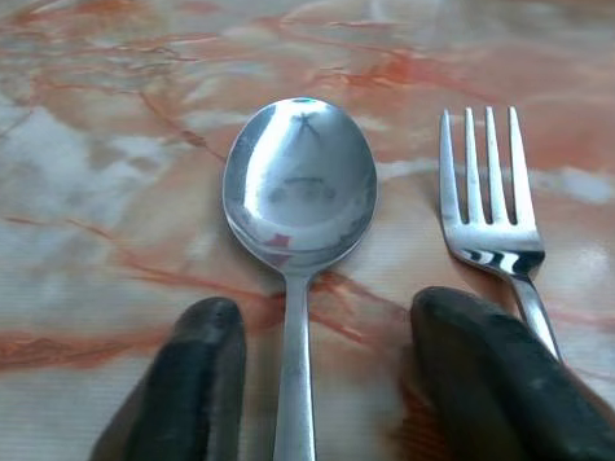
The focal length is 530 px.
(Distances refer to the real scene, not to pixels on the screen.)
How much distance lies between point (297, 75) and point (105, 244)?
0.107 meters

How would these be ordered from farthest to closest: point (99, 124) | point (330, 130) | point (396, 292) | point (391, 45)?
point (391, 45)
point (99, 124)
point (330, 130)
point (396, 292)

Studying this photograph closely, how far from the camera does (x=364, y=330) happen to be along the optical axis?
11.4cm

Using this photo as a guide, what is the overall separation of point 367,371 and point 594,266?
6.3 cm

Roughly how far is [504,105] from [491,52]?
0.044 meters

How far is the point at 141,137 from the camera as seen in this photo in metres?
0.177

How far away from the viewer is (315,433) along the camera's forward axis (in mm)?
96

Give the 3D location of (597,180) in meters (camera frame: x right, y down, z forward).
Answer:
(0.081, -0.014, 0.151)

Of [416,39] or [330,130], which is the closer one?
[330,130]

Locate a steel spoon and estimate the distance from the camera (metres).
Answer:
(298,207), 0.135 metres

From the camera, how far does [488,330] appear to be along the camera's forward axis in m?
0.087

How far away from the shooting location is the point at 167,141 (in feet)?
0.572

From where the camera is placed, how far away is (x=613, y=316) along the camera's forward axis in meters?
0.116

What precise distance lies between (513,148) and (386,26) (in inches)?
4.24

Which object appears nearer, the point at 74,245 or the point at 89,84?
the point at 74,245

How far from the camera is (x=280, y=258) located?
0.422 ft

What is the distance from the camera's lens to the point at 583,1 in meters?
0.254

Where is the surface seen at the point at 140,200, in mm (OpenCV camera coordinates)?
(-49, -9, 151)

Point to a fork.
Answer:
(496, 237)
